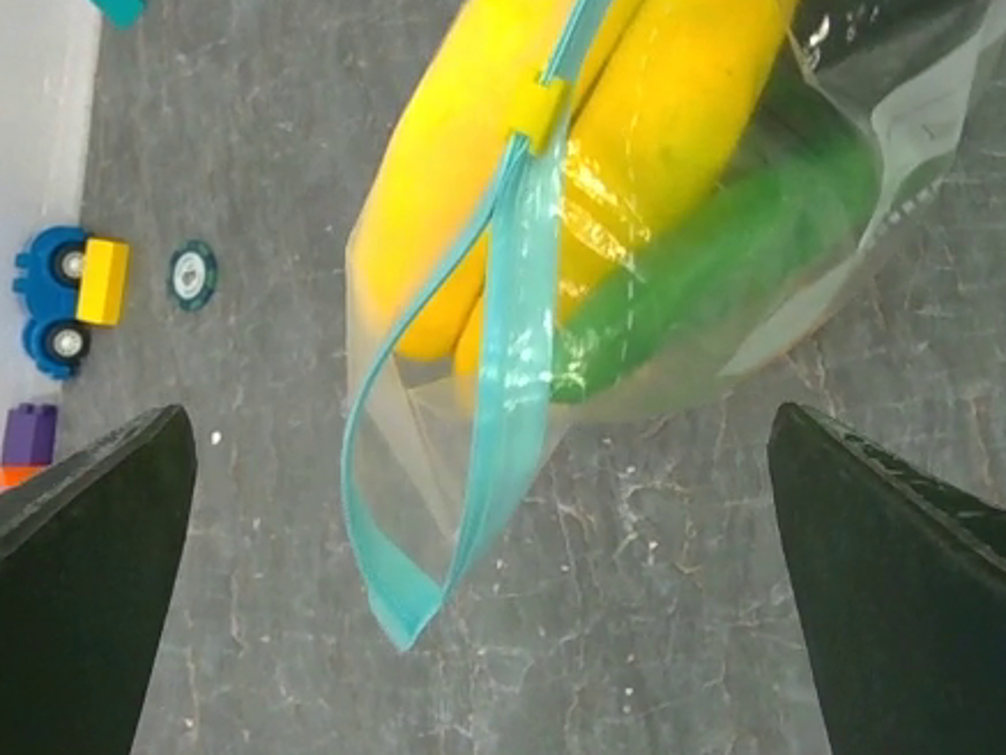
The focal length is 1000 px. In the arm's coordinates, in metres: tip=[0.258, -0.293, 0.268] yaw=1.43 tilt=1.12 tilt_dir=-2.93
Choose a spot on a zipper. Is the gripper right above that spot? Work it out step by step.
Zipper: at (519, 325)
Where the gripper would land: (899, 428)
Offset right in the image ≈ -0.012 m
Offset up in the image ≈ 0.020 m
Image right, in the arm's axes = (cos(yaw), sin(yaw)) = (cos(1.43), sin(1.43)) = (0.140, 0.990)
Image up, in the arm's axes = (-sin(yaw), cos(yaw)) = (-0.990, 0.140)
Move = offset right * image right + offset up * image up = -0.012 * (0.140, 0.990) + 0.020 * (-0.990, 0.140) = (-0.021, -0.009) m
New position = tip + move = (0.258, -0.293) + (-0.021, -0.009) = (0.237, -0.302) m
Length of the move = sqrt((-0.021)^2 + (-0.009)^2) = 0.023 m
Lined up (within 0.02 m)? 0.023 >= 0.02, so no
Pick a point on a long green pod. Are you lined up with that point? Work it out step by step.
Long green pod: at (703, 238)
Where the gripper would land: (899, 428)
Offset right in the image ≈ 0.006 m (measured in the arm's xy plane; from this camera angle, the point appears left of the landing spot)
Offset up in the image ≈ 0.040 m
Image right, in the arm's axes = (cos(yaw), sin(yaw)) = (cos(1.43), sin(1.43)) = (0.140, 0.990)
Image up, in the arm's axes = (-sin(yaw), cos(yaw)) = (-0.990, 0.140)
Move = offset right * image right + offset up * image up = 0.006 * (0.140, 0.990) + 0.040 * (-0.990, 0.140) = (-0.039, 0.012) m
New position = tip + move = (0.258, -0.293) + (-0.039, 0.012) = (0.219, -0.281) m
Length of the move = sqrt((-0.039)^2 + 0.012^2) = 0.041 m
Lined up (within 0.02 m)? 0.041 >= 0.02, so no
